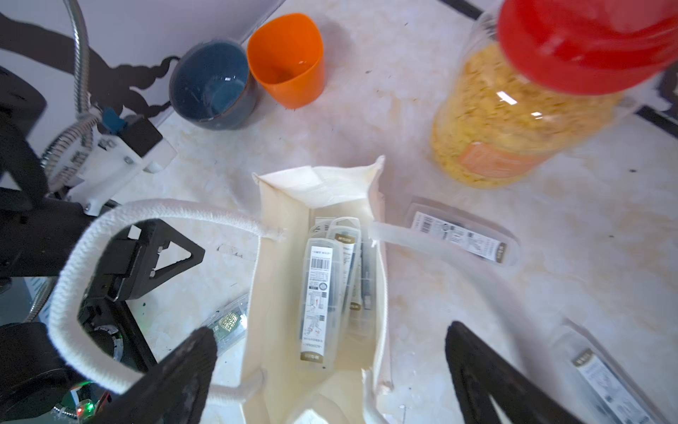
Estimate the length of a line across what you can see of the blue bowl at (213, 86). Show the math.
Actual span ~ 14.6 cm
Edges: (212, 40), (212, 129)
Apparent span = 129 - 40 = 89 px
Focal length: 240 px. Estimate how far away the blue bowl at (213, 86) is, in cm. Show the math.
Depth = focal length * actual span / apparent span = 240 * 14.6 / 89 = 39.4 cm
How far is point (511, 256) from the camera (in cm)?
30.4
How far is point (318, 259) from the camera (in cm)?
25.9
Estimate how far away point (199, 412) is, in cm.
8.6
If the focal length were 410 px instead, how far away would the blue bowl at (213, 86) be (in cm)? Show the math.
Depth = focal length * actual span / apparent span = 410 * 14.6 / 89 = 67.3 cm
